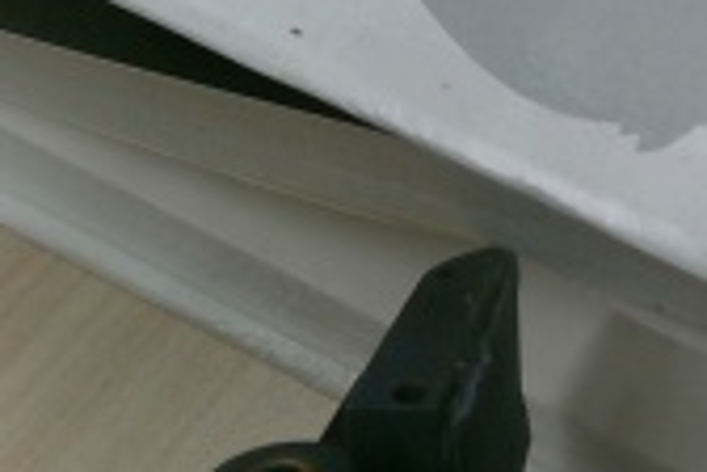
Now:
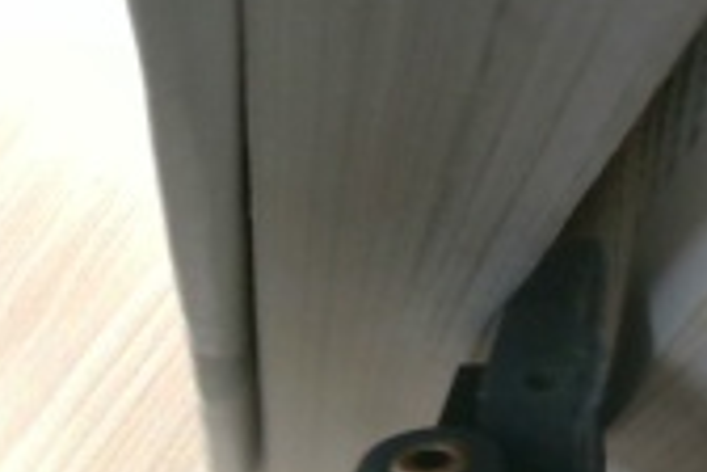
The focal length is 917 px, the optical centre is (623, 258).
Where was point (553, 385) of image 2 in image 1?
on the gripper
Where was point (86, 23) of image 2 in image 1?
out of view
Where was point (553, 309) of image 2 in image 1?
on the gripper
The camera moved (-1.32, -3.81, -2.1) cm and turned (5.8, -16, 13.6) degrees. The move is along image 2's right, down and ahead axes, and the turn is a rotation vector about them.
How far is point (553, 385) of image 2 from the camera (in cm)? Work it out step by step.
In image 1: it moves with the camera, so can't triangulate
Depth by eye: about 8.2 cm
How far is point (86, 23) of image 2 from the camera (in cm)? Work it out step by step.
In image 1: out of view, so can't triangulate
Depth by eye: about 34.3 cm
